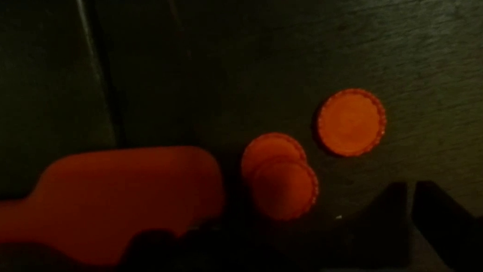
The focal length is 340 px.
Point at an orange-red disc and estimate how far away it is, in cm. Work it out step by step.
Pixel: (352, 122)
Edge pixels: (314, 122), (386, 122)
Size in the image = 386 − 314 = 72 px
True size ≈ 3.3 cm
Depth = focal length × true size ÷ size in the image = 340 × 3.3 ÷ 72 = 15.6 cm
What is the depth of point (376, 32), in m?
0.153
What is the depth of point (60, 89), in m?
0.155
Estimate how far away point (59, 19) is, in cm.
14.8
